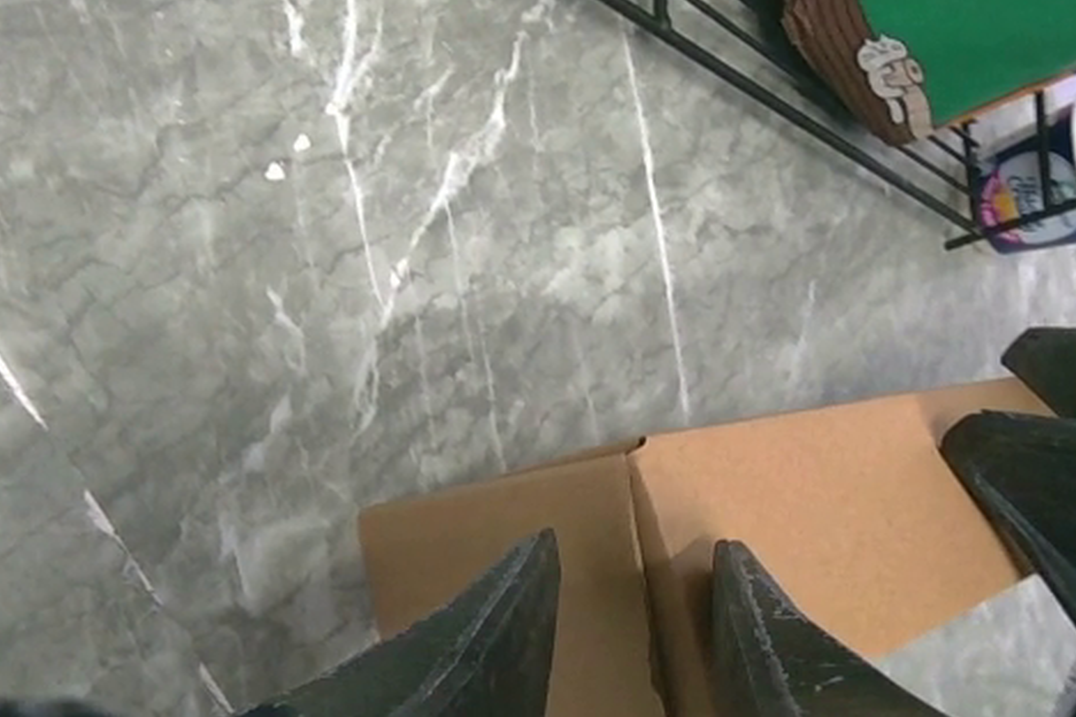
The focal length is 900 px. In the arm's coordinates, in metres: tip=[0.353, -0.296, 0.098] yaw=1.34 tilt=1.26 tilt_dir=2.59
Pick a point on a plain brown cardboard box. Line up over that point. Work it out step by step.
Plain brown cardboard box: pixel (844, 502)
Where the gripper would land: (630, 558)
Offset right in the picture ≈ 0.049 m
Offset up in the picture ≈ 0.015 m
Picture right, in the arm's axes = (cos(yaw), sin(yaw)) = (cos(1.34), sin(1.34)) = (0.229, 0.973)
Picture up, in the arm's axes = (-sin(yaw), cos(yaw)) = (-0.973, 0.229)
Move = offset right × picture right + offset up × picture up = 0.049 × (0.229, 0.973) + 0.015 × (-0.973, 0.229) = (-0.003, 0.051) m
New position = tip + move = (0.353, -0.296) + (-0.003, 0.051) = (0.350, -0.245) m
Length of the move = √((-0.003)² + 0.051²) = 0.051 m
Lined up to begin with (within 0.02 m)? 0.051 ≥ 0.02, so no
